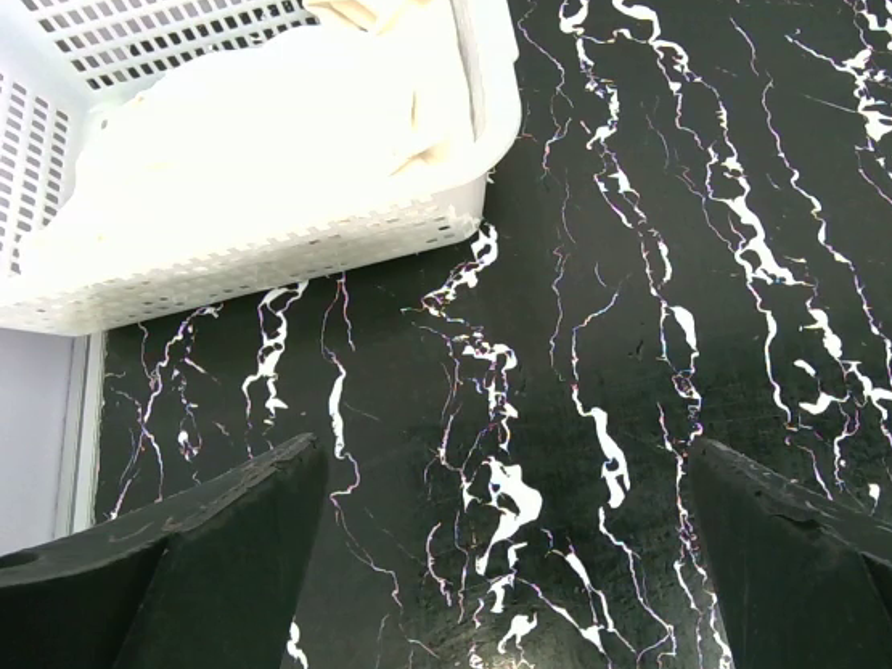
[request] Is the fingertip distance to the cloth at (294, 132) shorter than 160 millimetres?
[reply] No
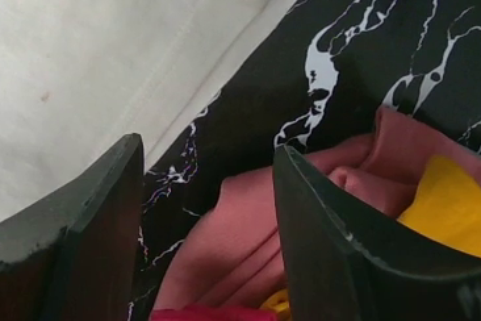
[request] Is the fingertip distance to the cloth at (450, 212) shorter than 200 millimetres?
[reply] Yes
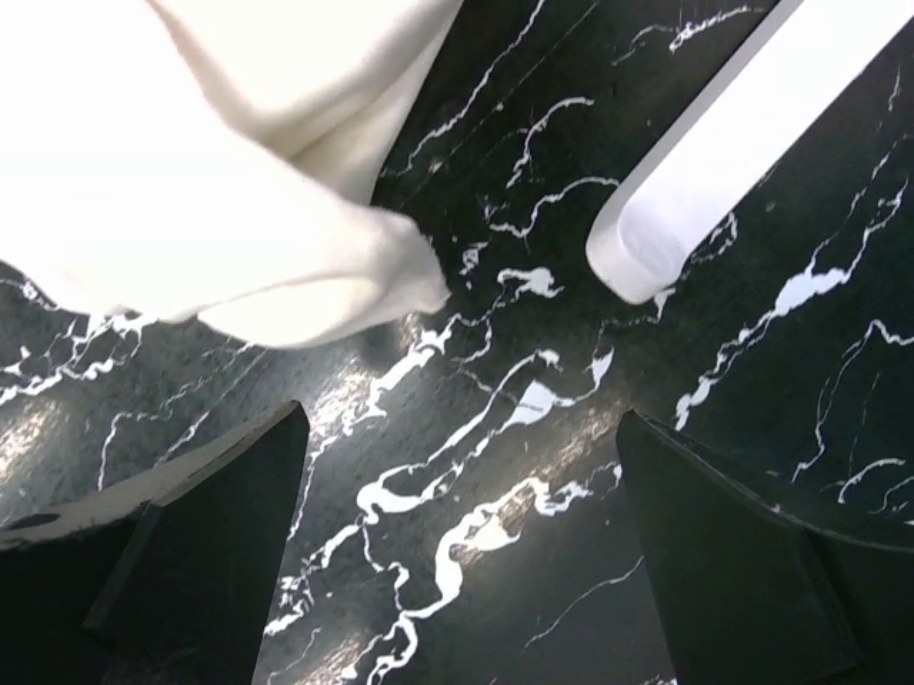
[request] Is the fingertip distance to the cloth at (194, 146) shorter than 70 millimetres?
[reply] No
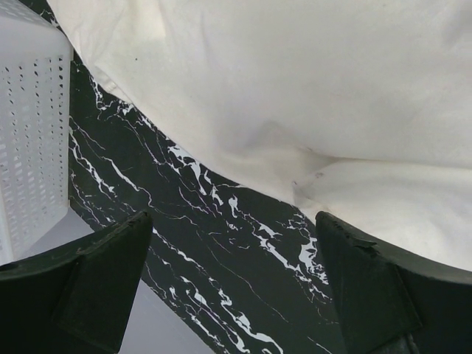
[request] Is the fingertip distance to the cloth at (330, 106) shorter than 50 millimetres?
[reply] No
